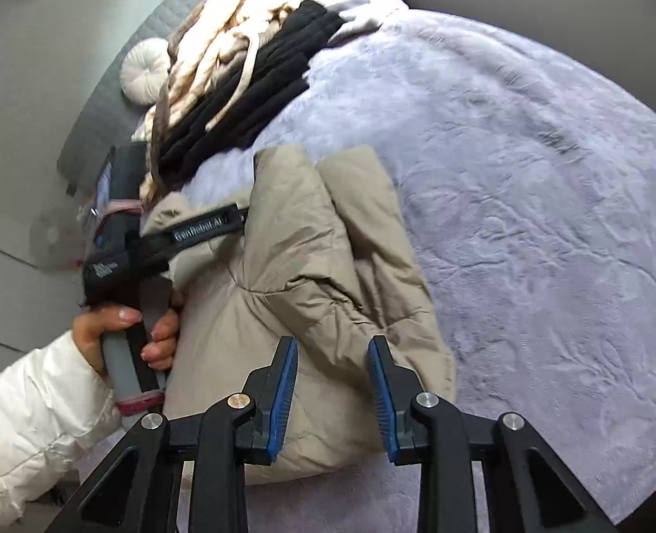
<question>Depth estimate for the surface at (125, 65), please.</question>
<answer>91.9 cm</answer>
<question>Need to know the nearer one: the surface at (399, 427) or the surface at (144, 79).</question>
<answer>The surface at (399, 427)</answer>
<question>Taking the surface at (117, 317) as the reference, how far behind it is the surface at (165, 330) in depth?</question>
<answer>2.7 cm</answer>
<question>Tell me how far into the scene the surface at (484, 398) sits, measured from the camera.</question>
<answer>20.1 cm</answer>
